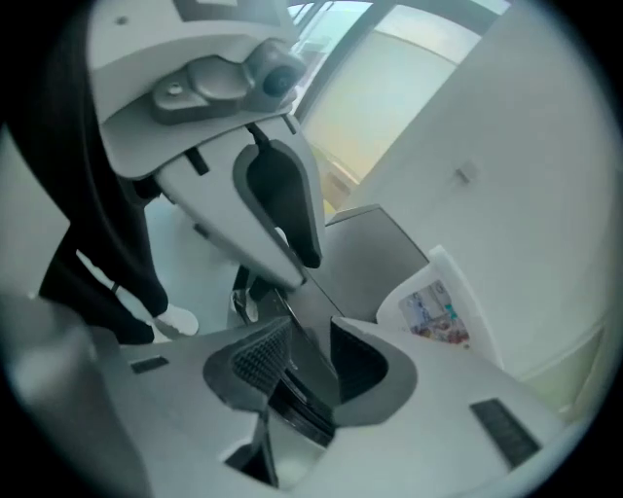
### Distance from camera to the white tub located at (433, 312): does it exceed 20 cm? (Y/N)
N

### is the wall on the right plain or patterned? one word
plain

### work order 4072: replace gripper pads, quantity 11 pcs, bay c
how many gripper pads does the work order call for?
11 pcs

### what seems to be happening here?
two grippers are being held open facing each other while someone stands nearby.

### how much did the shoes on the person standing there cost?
can't tell from the photo

